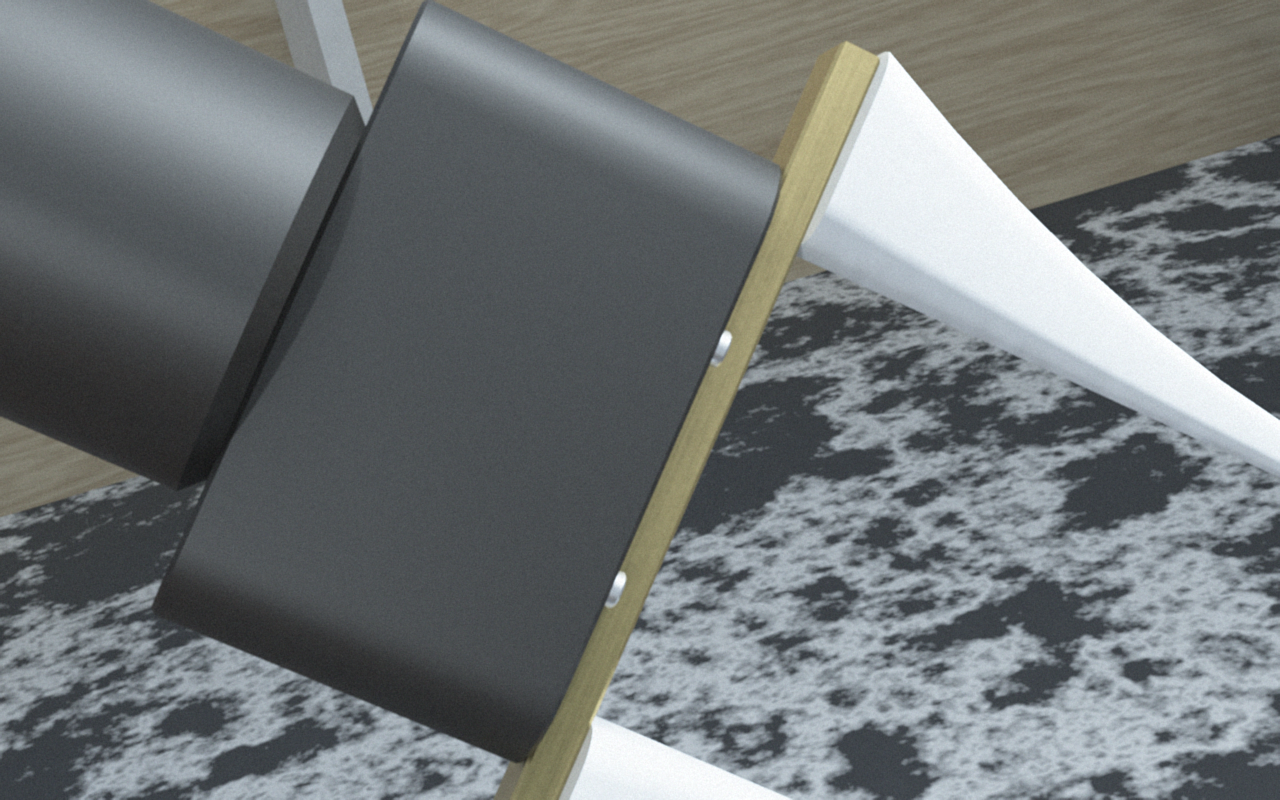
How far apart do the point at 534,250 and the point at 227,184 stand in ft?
0.133

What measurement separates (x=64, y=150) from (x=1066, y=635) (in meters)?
1.950

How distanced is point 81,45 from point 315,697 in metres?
2.207

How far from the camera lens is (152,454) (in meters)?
0.245

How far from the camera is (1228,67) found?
3.584 metres

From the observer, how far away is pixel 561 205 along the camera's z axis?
255 mm

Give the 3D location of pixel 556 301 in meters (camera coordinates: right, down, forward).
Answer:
(-0.011, -0.012, 0.255)

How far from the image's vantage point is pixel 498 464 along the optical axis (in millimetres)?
254

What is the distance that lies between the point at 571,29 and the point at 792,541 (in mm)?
1177

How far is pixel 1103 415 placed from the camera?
8.590 ft

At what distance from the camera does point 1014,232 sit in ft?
0.887

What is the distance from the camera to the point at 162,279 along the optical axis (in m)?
0.232

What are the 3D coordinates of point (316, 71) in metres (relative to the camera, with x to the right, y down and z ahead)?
(-0.440, -0.447, 2.748)

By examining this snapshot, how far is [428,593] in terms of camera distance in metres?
0.253

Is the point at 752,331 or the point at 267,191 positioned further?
the point at 752,331

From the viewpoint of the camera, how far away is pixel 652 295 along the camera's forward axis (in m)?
0.257

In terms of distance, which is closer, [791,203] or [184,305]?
[184,305]

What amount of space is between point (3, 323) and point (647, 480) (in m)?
0.081

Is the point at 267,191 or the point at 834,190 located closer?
the point at 267,191

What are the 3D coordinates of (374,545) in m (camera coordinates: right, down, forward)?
(-0.033, 0.018, 0.252)
